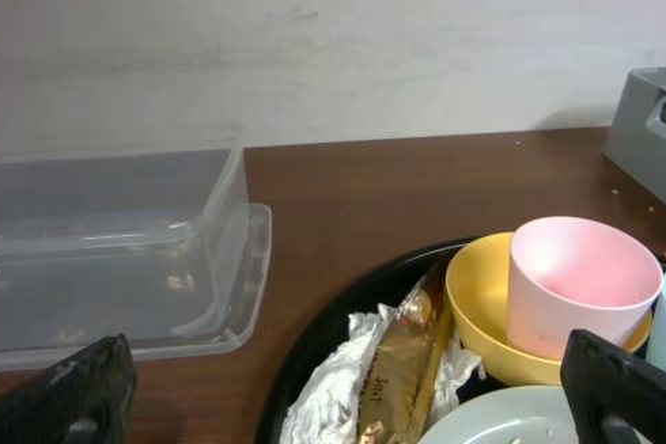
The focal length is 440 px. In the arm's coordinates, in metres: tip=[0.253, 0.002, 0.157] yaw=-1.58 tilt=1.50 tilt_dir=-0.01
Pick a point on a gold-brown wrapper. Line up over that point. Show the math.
Gold-brown wrapper: at (397, 394)
Going straight down, the gripper lands: below the image
Error right in the image ~ 0.019 m
Error up in the image ~ 0.090 m
Image right, in the arm's axes = (cos(yaw), sin(yaw)) = (cos(-1.58), sin(-1.58)) = (-0.009, -1.000)
Image up, in the arm's axes = (-sin(yaw), cos(yaw)) = (1.000, -0.009)
Move = error right * image right + error up * image up = 0.019 * (-0.009, -1.000) + 0.090 * (1.000, -0.009) = (0.090, -0.020) m
New position = tip + move = (0.253, 0.002) + (0.090, -0.020) = (0.343, -0.018) m
Distance to move = sqrt(0.090**2 + (-0.020)**2) = 0.092 m
Lined up to begin with (within 0.02 m)? 0.092 >= 0.02, so no
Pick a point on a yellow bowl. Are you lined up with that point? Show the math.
Yellow bowl: at (518, 368)
Going straight down, the gripper lands: below the image
Error right in the image ~ 0.087 m
Error up in the image ~ 0.101 m
Image right, in the arm's axes = (cos(yaw), sin(yaw)) = (cos(-1.58), sin(-1.58)) = (-0.009, -1.000)
Image up, in the arm's axes = (-sin(yaw), cos(yaw)) = (1.000, -0.009)
Move = error right * image right + error up * image up = 0.087 * (-0.009, -1.000) + 0.101 * (1.000, -0.009) = (0.100, -0.088) m
New position = tip + move = (0.253, 0.002) + (0.100, -0.088) = (0.353, -0.086) m
Distance to move = sqrt(0.100**2 + (-0.088)**2) = 0.133 m
Lined up (within 0.02 m)? 0.133 >= 0.02, so no
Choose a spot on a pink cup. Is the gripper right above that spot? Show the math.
Pink cup: at (585, 274)
Going straight down, the gripper lands: below the image
Error right in the image ~ 0.143 m
Error up in the image ~ 0.152 m
Image right, in the arm's axes = (cos(yaw), sin(yaw)) = (cos(-1.58), sin(-1.58)) = (-0.009, -1.000)
Image up, in the arm's axes = (-sin(yaw), cos(yaw)) = (1.000, -0.009)
Move = error right * image right + error up * image up = 0.143 * (-0.009, -1.000) + 0.152 * (1.000, -0.009) = (0.151, -0.144) m
New position = tip + move = (0.253, 0.002) + (0.151, -0.144) = (0.404, -0.142) m
Distance to move = sqrt(0.151**2 + (-0.144)**2) = 0.209 m
Lined up (within 0.02 m)? 0.209 >= 0.02, so no
